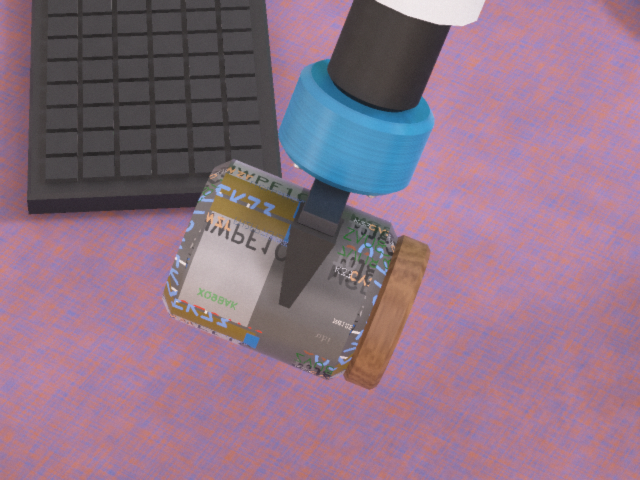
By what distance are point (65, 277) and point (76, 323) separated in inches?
1.26

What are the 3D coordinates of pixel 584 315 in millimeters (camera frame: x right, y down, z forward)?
(130, 37, 1087)

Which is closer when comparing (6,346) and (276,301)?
(276,301)

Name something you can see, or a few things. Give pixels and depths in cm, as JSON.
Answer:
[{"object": "jar", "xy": [249, 271], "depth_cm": 91.1}]

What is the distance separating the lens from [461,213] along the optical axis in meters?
1.137

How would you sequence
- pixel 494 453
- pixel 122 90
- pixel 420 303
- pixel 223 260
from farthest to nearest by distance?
pixel 122 90, pixel 420 303, pixel 494 453, pixel 223 260

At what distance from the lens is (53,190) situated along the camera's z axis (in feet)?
3.691

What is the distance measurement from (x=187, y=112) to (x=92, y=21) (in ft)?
0.295

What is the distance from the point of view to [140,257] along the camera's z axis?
3.647ft

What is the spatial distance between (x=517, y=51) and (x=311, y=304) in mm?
361

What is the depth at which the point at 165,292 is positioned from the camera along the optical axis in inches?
36.61

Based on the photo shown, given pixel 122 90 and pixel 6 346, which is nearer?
pixel 6 346

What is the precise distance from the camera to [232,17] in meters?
1.220

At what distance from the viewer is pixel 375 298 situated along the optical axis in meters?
0.916

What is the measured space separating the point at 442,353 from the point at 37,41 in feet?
0.992

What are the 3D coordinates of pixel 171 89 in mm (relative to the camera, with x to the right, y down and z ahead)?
(-79, -80, 1177)

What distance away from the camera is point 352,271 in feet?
2.994

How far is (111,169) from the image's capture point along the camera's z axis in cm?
113.2
